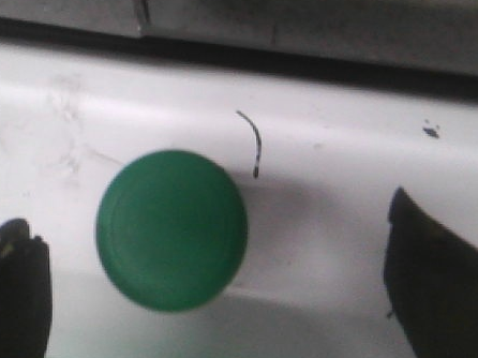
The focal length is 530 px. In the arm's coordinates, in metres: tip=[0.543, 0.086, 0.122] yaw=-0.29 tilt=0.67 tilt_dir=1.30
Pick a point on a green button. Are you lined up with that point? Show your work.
Green button: at (172, 218)
Spot straight below the gripper: (217, 256)
Gap right in the image ≈ -0.012 m
Gap up in the image ≈ 0.009 m
Image right, in the arm's axes = (cos(yaw), sin(yaw)) = (cos(-0.29), sin(-0.29)) = (0.958, -0.286)
Image up, in the arm's axes = (-sin(yaw), cos(yaw)) = (0.286, 0.958)
Move = gap right × image right + gap up × image up = -0.012 × (0.958, -0.286) + 0.009 × (0.286, 0.958) = (-0.009, 0.012) m
New position = tip + move = (0.543, 0.086) + (-0.009, 0.012) = (0.534, 0.098) m
Length of the move = √((-0.009)² + 0.012²) = 0.015 m
Lined up (within 0.02 m)? 0.015 < 0.02, so yes
